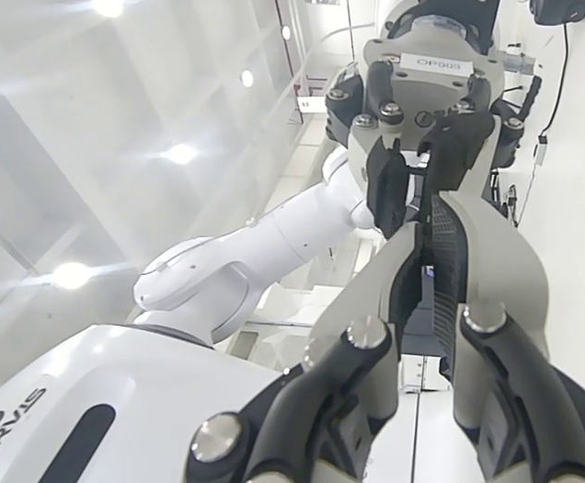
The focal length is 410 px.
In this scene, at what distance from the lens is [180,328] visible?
0.56 metres

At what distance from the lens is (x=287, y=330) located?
6.46m

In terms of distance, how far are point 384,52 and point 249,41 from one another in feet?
23.50

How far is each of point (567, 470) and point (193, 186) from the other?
650.0 centimetres

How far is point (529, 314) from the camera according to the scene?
0.271 feet

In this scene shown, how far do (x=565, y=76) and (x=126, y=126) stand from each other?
190.99 inches

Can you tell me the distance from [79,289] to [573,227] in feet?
17.40

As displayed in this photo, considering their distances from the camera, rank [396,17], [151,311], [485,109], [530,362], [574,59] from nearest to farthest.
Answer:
[530,362] < [485,109] < [396,17] < [151,311] < [574,59]

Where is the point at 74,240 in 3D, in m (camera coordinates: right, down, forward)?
(-2.210, -0.046, 5.530)

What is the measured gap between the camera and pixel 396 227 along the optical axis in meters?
0.14

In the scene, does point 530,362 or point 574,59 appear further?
point 574,59

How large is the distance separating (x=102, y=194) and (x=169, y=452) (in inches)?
216.20

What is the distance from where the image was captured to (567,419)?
0.06 m

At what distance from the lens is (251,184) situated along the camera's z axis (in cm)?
702.4

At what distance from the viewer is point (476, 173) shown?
0.473 ft

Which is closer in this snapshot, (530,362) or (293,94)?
(530,362)

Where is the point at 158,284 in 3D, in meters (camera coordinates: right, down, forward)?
(-0.148, 0.050, 0.586)

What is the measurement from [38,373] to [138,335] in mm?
74

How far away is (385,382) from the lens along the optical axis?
8.6 centimetres

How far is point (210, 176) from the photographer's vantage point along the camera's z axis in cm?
657.0

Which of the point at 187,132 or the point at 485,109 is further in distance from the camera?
the point at 187,132

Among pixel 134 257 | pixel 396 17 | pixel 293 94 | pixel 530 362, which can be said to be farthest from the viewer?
pixel 293 94

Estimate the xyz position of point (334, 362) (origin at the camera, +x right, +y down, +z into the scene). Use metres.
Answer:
(0.009, 0.024, 0.084)
